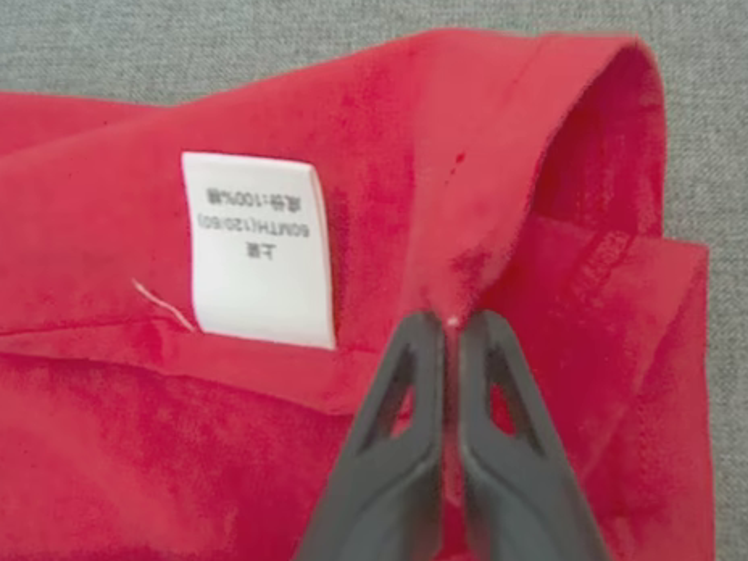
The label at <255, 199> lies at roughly 14.1 centimetres from the camera.
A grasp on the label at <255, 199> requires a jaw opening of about 2.5 centimetres.
